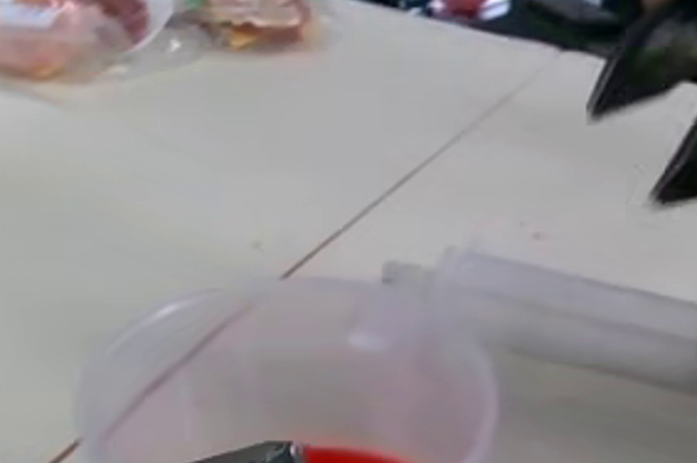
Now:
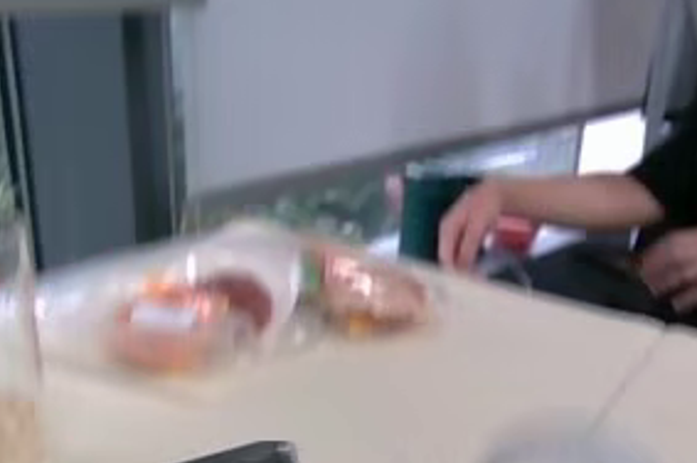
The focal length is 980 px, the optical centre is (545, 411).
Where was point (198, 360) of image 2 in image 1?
[67, 64]
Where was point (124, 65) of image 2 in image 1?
out of view
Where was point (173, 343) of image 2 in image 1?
[39, 46]
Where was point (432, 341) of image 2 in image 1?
[319, 55]
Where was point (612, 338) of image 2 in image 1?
[505, 60]
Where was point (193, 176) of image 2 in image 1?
out of view
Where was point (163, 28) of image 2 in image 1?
out of view
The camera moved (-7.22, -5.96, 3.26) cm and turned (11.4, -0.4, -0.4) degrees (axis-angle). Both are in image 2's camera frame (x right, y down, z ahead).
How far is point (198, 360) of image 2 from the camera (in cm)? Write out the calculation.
In image 1: (67, 64)
Lens distortion: too large to triangulate
Estimated depth ≈ 54.9 cm
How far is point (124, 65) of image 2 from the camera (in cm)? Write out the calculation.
In image 1: out of view, so can't triangulate
Estimated depth ≈ 94.0 cm
